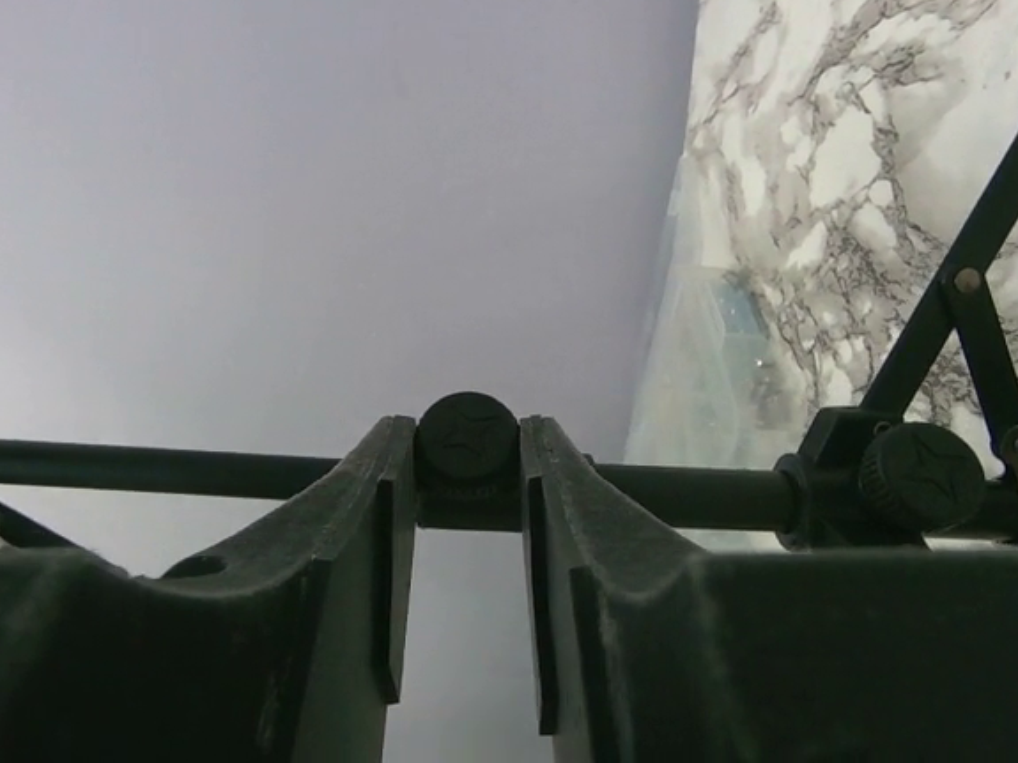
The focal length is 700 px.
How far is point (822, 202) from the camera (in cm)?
30.8
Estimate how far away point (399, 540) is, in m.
0.110
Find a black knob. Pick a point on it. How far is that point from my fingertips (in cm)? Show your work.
Where the fingertips would meet: at (471, 434), depth ≈ 14.9 cm
Black knob: at (923, 480), depth ≈ 13.8 cm
Ahead = object depth − fingertip depth = 13.8 − 14.9 = -1.1 cm
Right of the fingertips ≈ 9.1 cm
Down from the fingertips ≈ 0.8 cm
Straight-line distance = √(ahead² + right² + down²) = √((-1.1)² + 9.1² + 0.8²) = 9.2 cm
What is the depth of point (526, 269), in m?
0.616
